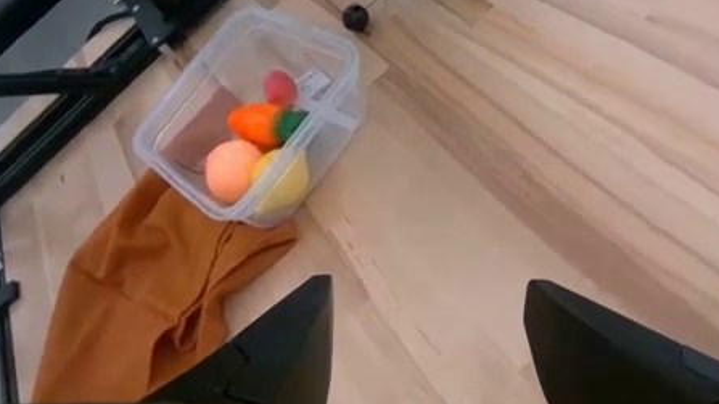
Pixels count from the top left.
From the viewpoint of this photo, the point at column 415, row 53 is 46 centimetres away.
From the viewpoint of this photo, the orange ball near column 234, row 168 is 43 centimetres away.
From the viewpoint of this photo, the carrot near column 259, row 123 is 45 centimetres away.
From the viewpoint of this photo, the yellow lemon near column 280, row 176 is 38 centimetres away.
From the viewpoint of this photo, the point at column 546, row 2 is 42 centimetres away.
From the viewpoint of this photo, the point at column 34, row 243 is 60 centimetres away.
